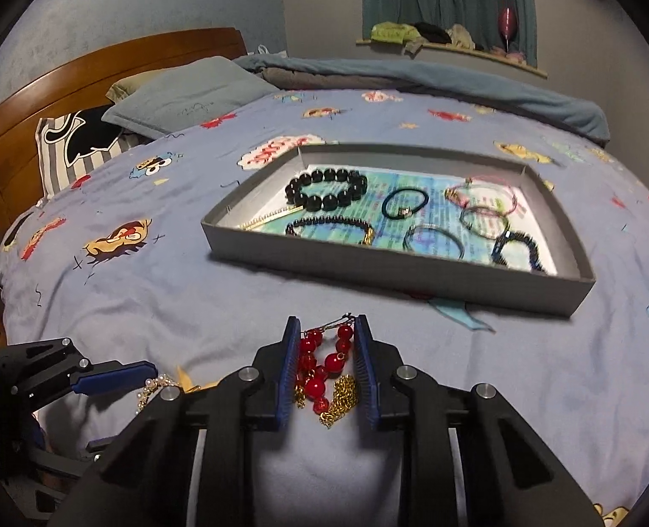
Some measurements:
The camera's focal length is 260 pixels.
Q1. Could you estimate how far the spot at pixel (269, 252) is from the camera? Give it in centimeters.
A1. Approx. 17.8 cm

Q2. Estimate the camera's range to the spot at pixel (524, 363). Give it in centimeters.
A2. Approx. 10.3 cm

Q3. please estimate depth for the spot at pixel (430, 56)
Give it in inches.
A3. Approx. 57.4 in

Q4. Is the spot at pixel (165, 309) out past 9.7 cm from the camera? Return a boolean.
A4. True

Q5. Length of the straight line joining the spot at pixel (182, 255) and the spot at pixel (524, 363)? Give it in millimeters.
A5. Approx. 272 mm

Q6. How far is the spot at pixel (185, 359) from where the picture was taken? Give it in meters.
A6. Approx. 0.134 m

